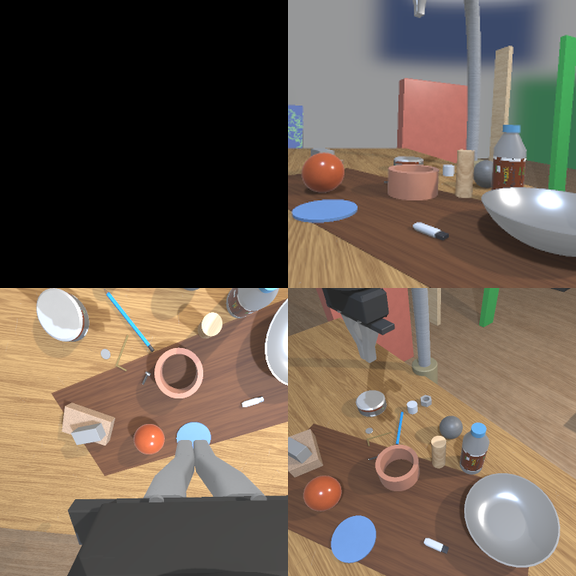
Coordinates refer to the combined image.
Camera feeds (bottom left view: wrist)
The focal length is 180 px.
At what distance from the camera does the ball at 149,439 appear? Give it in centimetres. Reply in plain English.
Judging by eye, the ball at 149,439 is 41.0 cm from the camera.
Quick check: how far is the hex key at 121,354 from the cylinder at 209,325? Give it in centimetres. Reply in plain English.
Measured point to point, the hex key at 121,354 and the cylinder at 209,325 are 20.1 cm apart.
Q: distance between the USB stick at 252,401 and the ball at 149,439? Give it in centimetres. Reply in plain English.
Between the USB stick at 252,401 and the ball at 149,439, the distance is 25.3 cm.
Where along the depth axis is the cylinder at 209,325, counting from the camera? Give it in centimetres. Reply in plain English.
The cylinder at 209,325 sits 28.1 cm from the camera.
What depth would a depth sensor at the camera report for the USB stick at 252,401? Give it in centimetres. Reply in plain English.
The depth of the USB stick at 252,401 is 38.7 cm.
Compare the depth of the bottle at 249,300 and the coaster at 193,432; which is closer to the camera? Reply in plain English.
The nearer to the camera, of the bottle at 249,300 and the coaster at 193,432, is the bottle.
